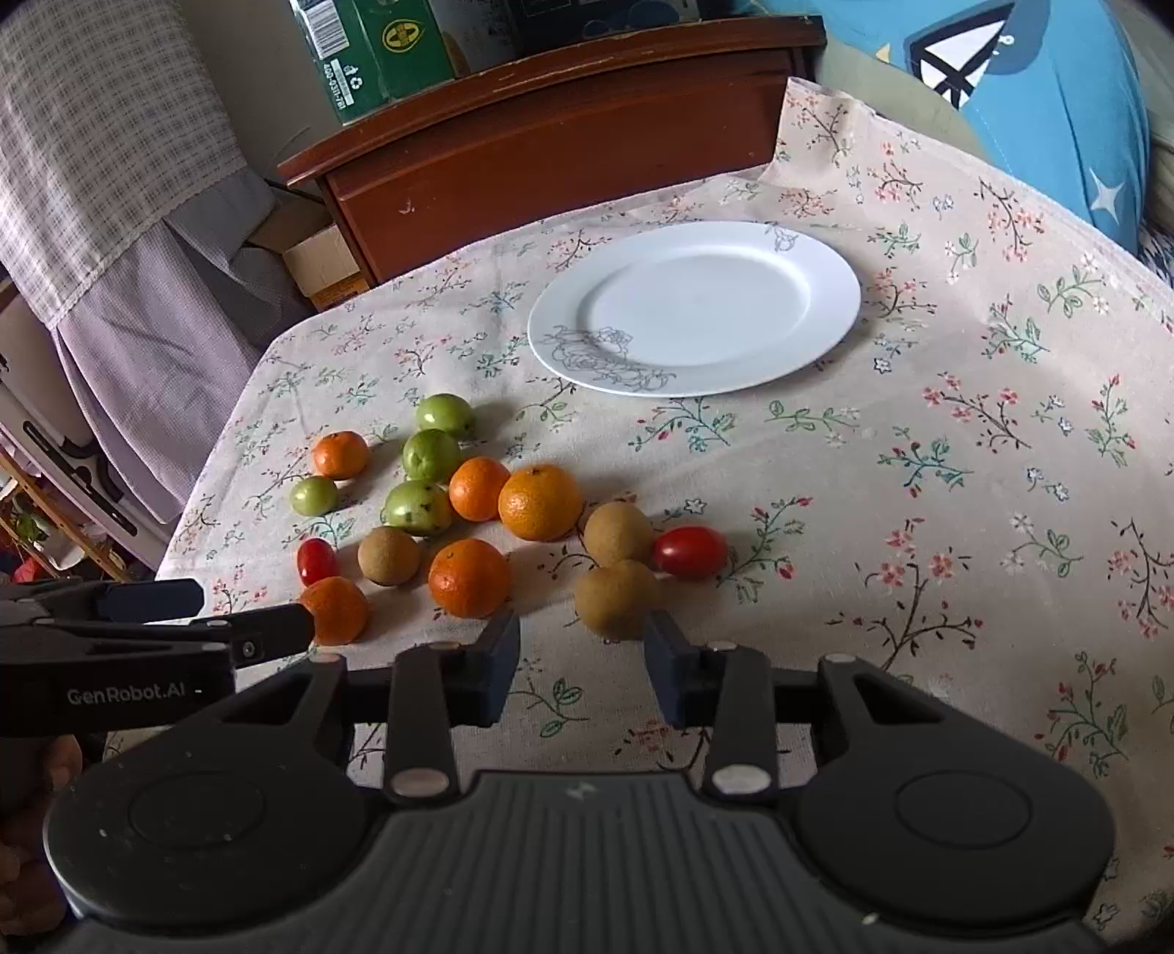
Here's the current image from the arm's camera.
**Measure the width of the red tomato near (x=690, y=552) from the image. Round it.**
I'd estimate 3 centimetres.

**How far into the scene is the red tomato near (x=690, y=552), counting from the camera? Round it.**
Approximately 19 centimetres.

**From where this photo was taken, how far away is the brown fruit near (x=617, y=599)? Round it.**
Looks like 18 centimetres.

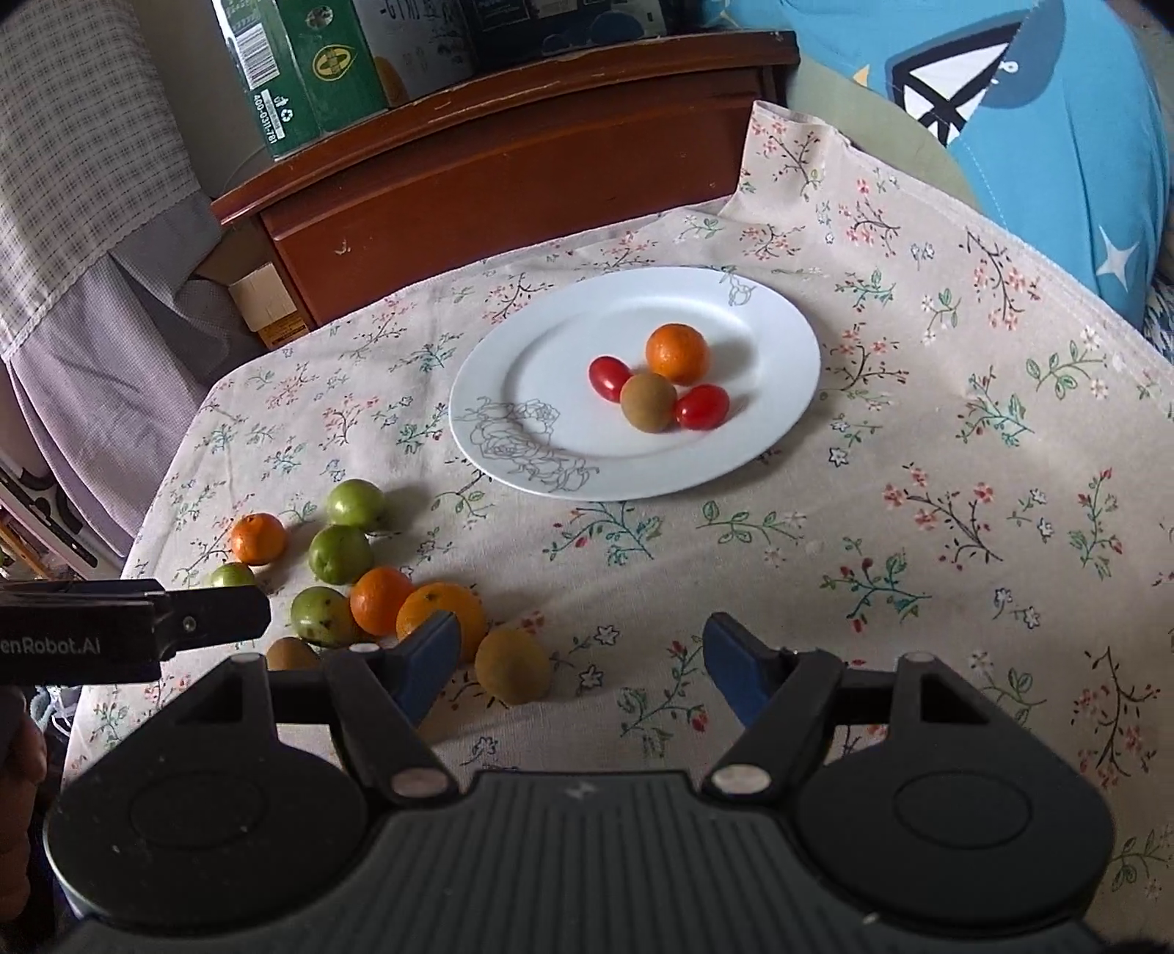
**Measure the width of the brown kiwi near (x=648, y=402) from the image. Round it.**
I'd estimate 3 centimetres.

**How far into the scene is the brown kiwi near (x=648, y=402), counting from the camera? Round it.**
Approximately 25 centimetres.

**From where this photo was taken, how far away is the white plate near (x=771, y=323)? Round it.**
Looks like 29 centimetres.

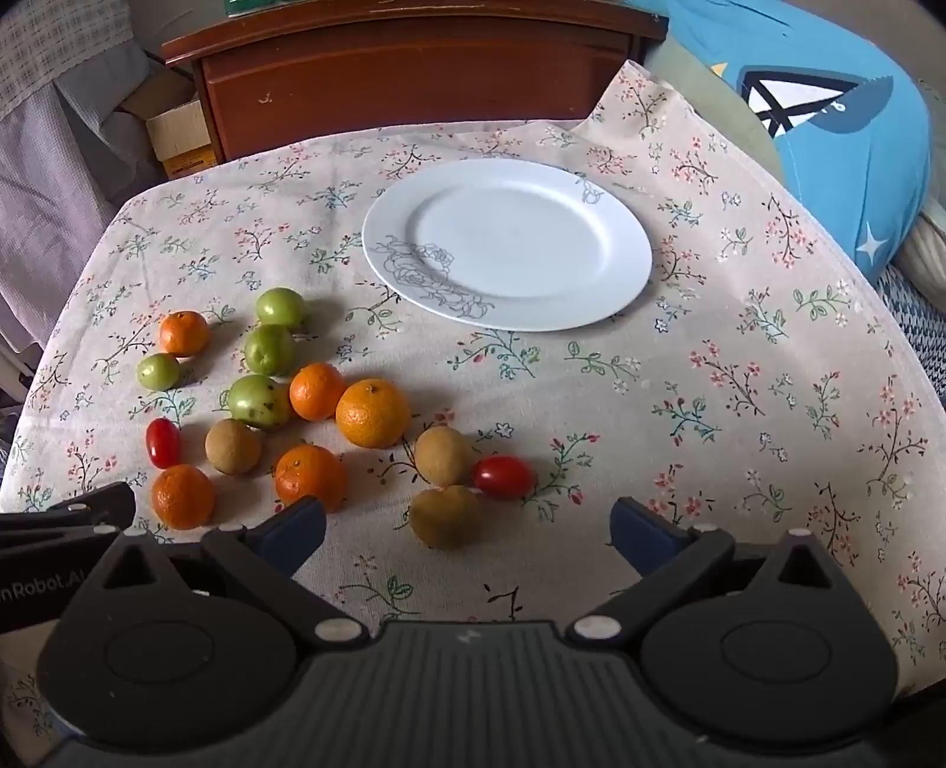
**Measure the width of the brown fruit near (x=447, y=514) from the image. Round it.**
I'd estimate 3 centimetres.

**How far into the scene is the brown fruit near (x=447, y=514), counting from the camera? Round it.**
Approximately 17 centimetres.

